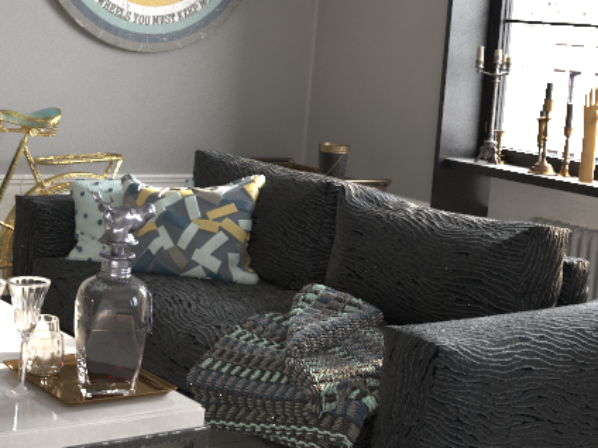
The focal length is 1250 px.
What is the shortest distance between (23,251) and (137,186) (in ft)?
1.72

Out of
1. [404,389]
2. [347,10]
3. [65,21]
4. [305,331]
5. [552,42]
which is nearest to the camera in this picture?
[404,389]

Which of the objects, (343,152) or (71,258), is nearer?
(71,258)

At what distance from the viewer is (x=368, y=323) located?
3527 mm

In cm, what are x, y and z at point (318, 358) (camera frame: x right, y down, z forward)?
(5, 34, 327)

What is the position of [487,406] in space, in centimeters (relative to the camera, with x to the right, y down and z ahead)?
(45, 43, 300)

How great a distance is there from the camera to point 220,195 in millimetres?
4319

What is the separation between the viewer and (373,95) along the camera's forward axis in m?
5.59

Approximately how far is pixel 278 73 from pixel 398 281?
2334 millimetres

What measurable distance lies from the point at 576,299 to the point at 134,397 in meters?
1.53

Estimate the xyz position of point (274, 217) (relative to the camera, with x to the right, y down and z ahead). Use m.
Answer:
(-0.08, -0.02, 4.27)

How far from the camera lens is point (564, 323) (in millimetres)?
3258

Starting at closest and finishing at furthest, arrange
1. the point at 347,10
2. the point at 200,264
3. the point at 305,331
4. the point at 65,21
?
the point at 305,331
the point at 200,264
the point at 65,21
the point at 347,10

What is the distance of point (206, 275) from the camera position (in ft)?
14.0

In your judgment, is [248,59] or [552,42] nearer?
[248,59]

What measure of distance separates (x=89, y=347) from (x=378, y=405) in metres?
0.85

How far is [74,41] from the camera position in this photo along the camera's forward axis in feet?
17.1

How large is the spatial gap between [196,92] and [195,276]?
1.54 metres

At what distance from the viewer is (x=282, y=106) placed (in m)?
5.89

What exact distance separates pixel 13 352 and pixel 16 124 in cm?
243

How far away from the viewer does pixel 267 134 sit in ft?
19.2

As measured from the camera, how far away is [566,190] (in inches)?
185
